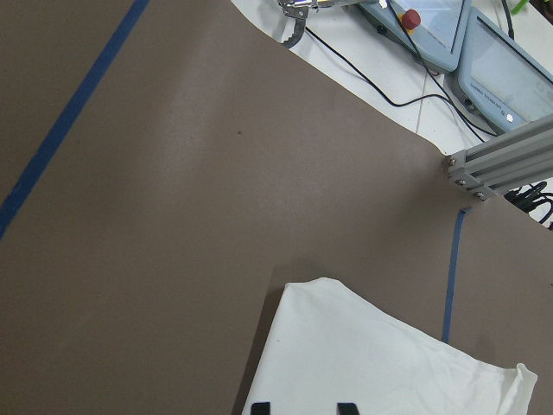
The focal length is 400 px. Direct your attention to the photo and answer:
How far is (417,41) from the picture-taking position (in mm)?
645

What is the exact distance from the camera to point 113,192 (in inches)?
11.42

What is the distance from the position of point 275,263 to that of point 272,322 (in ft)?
0.157

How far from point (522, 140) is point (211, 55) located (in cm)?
31.4

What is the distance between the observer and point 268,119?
14.68 inches

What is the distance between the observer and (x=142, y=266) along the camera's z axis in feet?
0.940

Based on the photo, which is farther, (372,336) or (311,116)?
(311,116)

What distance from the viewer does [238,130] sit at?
355 millimetres

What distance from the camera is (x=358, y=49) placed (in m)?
0.616

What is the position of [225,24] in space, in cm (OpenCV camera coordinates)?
(-4.8, -17.4, 37.7)

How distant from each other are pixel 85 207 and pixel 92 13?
0.159 meters

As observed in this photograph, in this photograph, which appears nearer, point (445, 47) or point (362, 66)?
point (362, 66)

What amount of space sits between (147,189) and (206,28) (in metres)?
0.166

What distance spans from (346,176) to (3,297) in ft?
0.972

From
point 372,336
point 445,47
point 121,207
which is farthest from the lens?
point 445,47

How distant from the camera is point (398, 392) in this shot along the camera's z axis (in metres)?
0.365

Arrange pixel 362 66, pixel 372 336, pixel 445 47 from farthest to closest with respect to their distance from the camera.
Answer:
pixel 445 47
pixel 362 66
pixel 372 336

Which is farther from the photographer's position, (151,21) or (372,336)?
(372,336)

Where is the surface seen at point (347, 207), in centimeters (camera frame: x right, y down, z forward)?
(6.9, -0.3, 39.2)

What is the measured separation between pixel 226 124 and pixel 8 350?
226mm

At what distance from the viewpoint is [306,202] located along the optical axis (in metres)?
0.370

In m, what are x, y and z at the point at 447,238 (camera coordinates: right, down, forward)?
(0.190, 0.032, 0.449)

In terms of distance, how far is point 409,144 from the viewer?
0.456 metres
